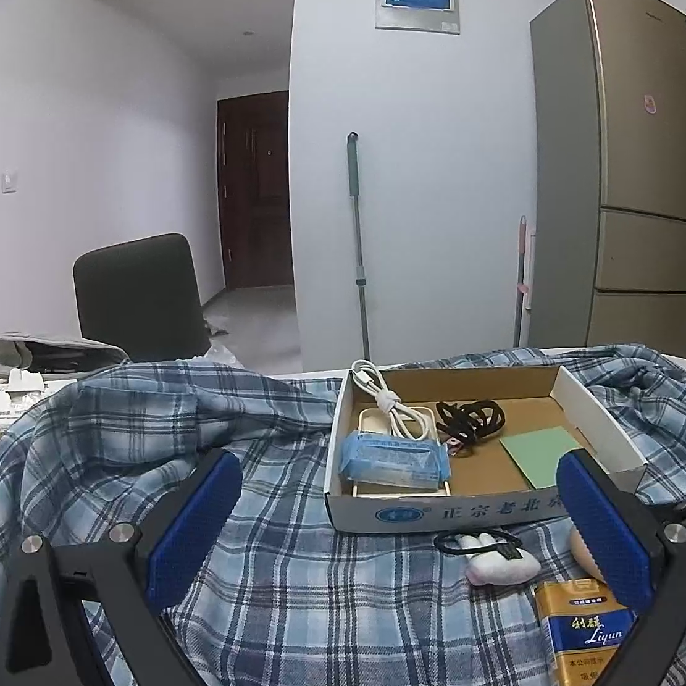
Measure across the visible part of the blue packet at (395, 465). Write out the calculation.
Real size ≈ 3.7 cm
Edge pixels: (393, 485), (398, 437)
Size in pixels = √((398 - 393)² + (485 - 437)²) = 48 px
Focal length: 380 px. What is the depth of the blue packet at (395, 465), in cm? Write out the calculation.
Distance from the camera = focal length × real size / size in pixels = 380 × 3.7 / 48 = 29.3 cm
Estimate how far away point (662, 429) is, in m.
0.33
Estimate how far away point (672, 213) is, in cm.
93.6
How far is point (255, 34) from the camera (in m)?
2.22
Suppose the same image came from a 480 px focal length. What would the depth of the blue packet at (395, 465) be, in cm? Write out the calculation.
Distance from the camera = focal length × real size / size in pixels = 480 × 3.7 / 48 = 37.0 cm
